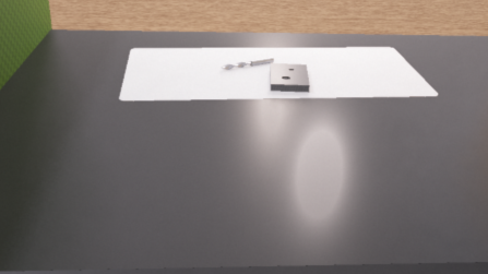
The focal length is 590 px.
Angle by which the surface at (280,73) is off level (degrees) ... 2°
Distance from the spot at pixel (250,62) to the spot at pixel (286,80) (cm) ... 12 cm
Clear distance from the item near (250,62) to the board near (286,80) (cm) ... 3 cm
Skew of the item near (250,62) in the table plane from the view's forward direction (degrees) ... 61°
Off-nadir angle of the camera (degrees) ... 63°
